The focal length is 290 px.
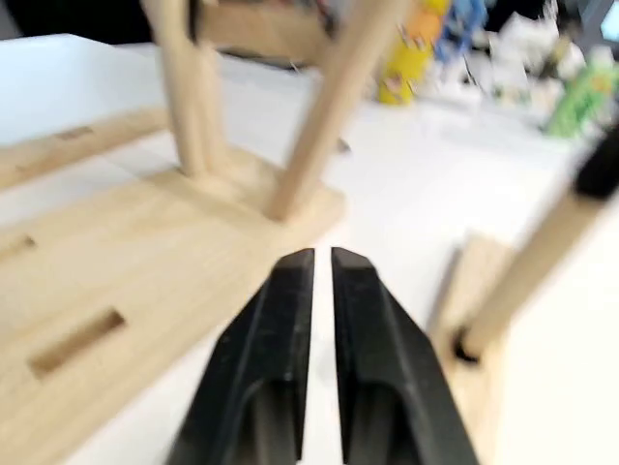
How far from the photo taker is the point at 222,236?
186 millimetres

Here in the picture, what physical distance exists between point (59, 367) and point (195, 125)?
0.549 feet

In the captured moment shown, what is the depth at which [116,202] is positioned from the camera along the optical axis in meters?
0.199

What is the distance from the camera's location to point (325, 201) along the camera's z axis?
23.3cm

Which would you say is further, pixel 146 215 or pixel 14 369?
pixel 146 215

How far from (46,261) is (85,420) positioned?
0.090 meters

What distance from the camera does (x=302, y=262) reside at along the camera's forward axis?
0.274 ft

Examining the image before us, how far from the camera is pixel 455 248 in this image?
23.8 centimetres

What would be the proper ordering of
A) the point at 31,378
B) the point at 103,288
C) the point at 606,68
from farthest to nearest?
the point at 606,68 → the point at 103,288 → the point at 31,378

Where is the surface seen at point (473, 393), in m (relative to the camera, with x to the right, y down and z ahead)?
(0.071, 0.065, 0.130)

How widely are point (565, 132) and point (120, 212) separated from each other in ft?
2.161

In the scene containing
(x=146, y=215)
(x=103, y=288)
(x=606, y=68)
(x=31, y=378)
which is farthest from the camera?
(x=606, y=68)

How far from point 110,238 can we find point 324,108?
14.3 cm

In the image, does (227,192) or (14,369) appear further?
(227,192)

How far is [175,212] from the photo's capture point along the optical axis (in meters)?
0.200

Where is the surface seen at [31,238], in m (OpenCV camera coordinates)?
(-0.161, -0.004, 0.166)

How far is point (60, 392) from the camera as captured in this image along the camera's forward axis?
0.111m

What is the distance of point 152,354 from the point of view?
0.426 feet

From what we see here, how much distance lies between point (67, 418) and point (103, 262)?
80 millimetres

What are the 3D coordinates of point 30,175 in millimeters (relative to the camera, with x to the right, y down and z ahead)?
(-232, -58, 238)

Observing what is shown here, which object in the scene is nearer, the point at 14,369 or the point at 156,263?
the point at 14,369

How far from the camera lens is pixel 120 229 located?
0.593ft

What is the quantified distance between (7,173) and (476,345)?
34.0 centimetres
